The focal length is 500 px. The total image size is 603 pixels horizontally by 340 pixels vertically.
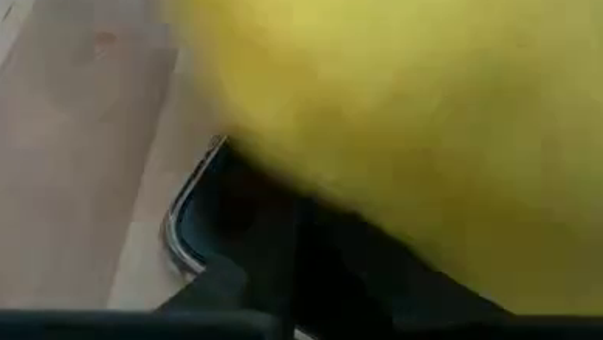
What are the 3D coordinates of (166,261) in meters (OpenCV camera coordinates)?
(-0.029, 0.019, 0.105)

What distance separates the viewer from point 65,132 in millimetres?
111

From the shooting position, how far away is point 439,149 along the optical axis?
0.087 m

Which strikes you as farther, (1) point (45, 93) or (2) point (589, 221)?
(1) point (45, 93)

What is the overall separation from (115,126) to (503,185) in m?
0.084

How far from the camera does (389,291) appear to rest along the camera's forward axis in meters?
0.067

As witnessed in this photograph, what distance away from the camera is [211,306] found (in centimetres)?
6.3

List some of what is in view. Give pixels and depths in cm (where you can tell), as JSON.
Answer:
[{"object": "black phone", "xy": [210, 219], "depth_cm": 10.5}, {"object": "cloth", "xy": [447, 52]}]

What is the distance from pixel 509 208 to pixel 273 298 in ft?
0.140

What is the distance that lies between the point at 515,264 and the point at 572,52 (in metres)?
0.038

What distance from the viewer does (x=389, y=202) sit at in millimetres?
89

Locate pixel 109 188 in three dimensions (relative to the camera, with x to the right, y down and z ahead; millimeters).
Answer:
(-43, 4, 109)

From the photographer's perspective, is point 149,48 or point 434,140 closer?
point 434,140

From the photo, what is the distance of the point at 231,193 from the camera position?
10.8 centimetres

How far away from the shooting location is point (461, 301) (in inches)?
2.57

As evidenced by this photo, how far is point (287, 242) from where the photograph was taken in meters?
0.083

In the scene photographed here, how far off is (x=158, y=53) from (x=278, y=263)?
77 mm
